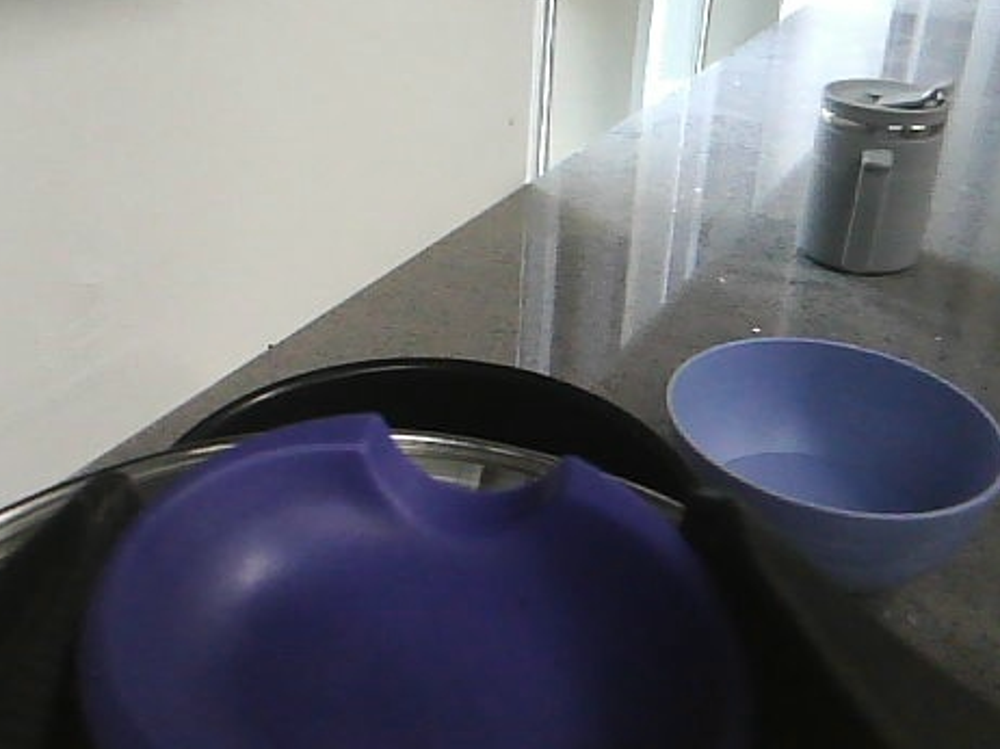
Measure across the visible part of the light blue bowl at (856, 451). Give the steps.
Physical size ≈ 14.5 cm
Edge pixels: (715, 347), (968, 537)
Size in the image = √((968 - 715)² + (537 - 347)²) = 316 px
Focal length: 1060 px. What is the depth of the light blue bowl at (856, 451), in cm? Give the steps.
Depth = focal length × physical size / size in the image = 1060 × 14.5 / 316 = 48.6 cm
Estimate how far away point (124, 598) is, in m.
0.086
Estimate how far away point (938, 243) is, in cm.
81.1
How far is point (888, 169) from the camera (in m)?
0.717
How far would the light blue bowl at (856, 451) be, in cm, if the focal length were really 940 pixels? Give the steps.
Depth = focal length × physical size / size in the image = 940 × 14.5 / 316 = 43.1 cm
